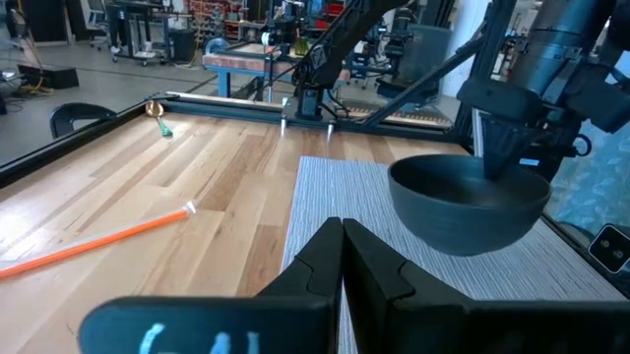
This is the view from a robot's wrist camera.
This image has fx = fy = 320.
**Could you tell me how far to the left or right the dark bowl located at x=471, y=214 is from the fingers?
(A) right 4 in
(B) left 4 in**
A

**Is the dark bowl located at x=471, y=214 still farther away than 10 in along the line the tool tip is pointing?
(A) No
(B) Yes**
A

